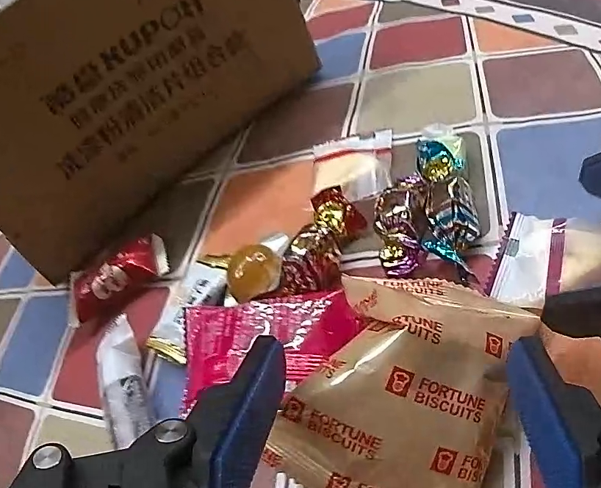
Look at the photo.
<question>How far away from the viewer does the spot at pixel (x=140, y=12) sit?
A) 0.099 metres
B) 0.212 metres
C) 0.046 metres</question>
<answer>B</answer>
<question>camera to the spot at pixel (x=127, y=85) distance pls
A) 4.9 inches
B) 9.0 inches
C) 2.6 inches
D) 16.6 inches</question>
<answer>B</answer>
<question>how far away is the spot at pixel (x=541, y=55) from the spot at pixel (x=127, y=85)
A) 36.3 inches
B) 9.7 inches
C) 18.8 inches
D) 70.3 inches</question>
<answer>B</answer>
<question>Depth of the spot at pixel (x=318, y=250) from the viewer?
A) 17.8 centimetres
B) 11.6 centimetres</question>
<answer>A</answer>
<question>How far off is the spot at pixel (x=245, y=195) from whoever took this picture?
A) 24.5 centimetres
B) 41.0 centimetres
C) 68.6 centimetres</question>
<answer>A</answer>
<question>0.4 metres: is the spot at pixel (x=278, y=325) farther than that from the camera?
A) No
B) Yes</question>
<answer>A</answer>
